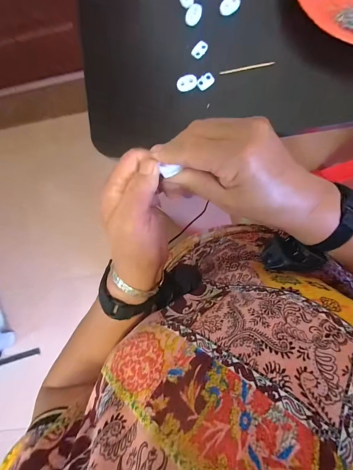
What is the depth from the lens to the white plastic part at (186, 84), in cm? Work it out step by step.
Edges: (176, 83), (197, 83)
Physical span parallel to the image plane ≈ 2.3 cm
Span in the image = 197 - 176 = 21 px
Focal length ≈ 250 px
Distance = focal length × physical span / span in the image = 250 × 2.3 / 21 = 27.4 cm
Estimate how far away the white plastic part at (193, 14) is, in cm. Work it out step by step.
Edges: (197, 3), (189, 26)
Physical span parallel to the image plane ≈ 2.7 cm
Span in the image = √((197 - 189)² + (26 - 3)²) = 24 px
Distance = focal length × physical span / span in the image = 250 × 2.7 / 24 = 28.1 cm
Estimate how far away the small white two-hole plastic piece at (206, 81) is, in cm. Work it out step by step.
Edges: (197, 87), (213, 75)
Physical span parallel to the image plane ≈ 2.2 cm
Span in the image = √((213 - 197)² + (87 - 75)²) = 20 px
Distance = focal length × physical span / span in the image = 250 × 2.2 / 20 = 27.5 cm
